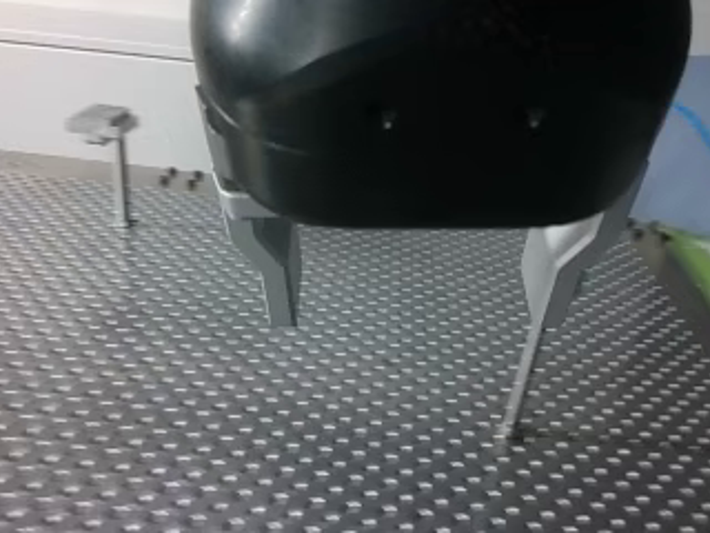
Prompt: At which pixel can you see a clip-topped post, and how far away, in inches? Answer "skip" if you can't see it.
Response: (x=116, y=143), 23.9 inches

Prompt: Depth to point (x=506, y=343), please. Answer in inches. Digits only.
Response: 20.8

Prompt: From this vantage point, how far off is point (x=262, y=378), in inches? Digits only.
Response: 18.1

